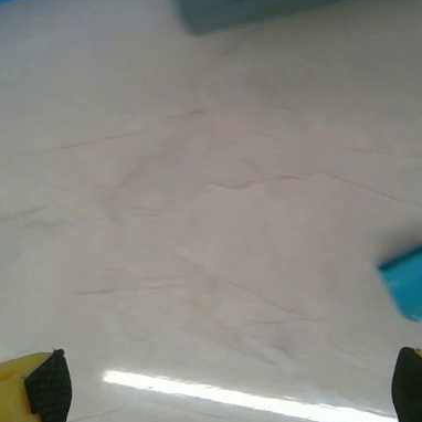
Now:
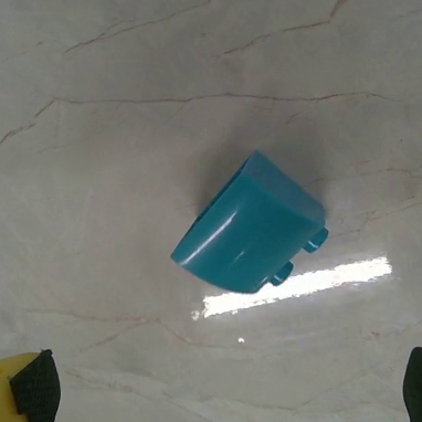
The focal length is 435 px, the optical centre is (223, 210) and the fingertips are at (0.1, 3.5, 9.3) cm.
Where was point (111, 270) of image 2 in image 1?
[303, 278]
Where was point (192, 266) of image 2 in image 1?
[397, 290]
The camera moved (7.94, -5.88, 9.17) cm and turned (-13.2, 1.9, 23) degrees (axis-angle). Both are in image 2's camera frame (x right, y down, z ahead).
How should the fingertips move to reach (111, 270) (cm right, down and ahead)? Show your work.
Same point in image 1: (303, 278)
Lens distortion: small
Without the rotation = (303, 278) rotated by (13.2, -1.9, -23) degrees = (289, 146)
Shift in x = 289 - 111 = 178 px
Pixels from centre = 289 - 223 = 66 px
Depth = (focal length × move right - pixels from centre × move ahead) / shift = (435 × 7.94 - 66 × 9.17) / 178 = (3453.9 - 605.22) / 178 = 2848.68 / 178 = 16.0 cm
Right of the camera = (x - centre x) × depth / focal length = (111 - 223) × 16.0 / 435 = -4.1 cm
Down from the camera = (y - centre y) × depth / focal length = (270 - 210) × 16.0 / 435 = 2.2 cm
From the fingertips = (right, down, depth) - fingertips = (-4.1, 2.2, 16.0) - (0.1, 3.5, 9.3) = (-4.2, -1.3, 6.7) cm
Is that point where the fingertips would close? no
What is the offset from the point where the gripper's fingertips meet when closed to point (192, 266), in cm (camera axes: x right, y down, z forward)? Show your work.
Same point in image 1: (397, 290)
Lens distortion: small
Without the rotation = (397, 290) rotated by (13.2, -1.9, -23) degrees = (379, 121)
Shift in x = 379 - 192 = 187 px
Pixels from centre = 379 - 223 = 156 px
Depth = (focal length × move right - pixels from centre × move ahead) / shift = (435 × 7.94 - 156 × 9.17) / 187 = (3453.9 - 1430.52) / 187 = 2023.38 / 187 = 10.8 cm
Right of the camera = (x - centre x) × depth / focal length = (192 - 223) × 10.8 / 435 = -0.8 cm
Down from the camera = (y - centre y) × depth / focal length = (266 - 210) × 10.8 / 435 = 1.4 cm
From the fingertips = (right, down, depth) - fingertips = (-0.8, 1.4, 10.8) - (0.1, 3.5, 9.3) = (-0.9, -2.1, 1.5) cm
Is that point where the fingertips would close? no
